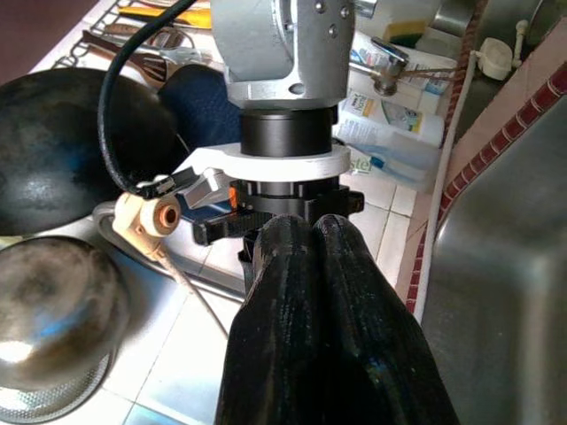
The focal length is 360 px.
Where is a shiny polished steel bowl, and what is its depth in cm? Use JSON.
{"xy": [64, 296], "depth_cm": 38.8}
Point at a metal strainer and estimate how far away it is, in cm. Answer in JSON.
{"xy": [40, 406], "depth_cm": 43.3}
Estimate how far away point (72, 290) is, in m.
0.39
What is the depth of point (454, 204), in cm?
44.3
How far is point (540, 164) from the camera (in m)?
0.35
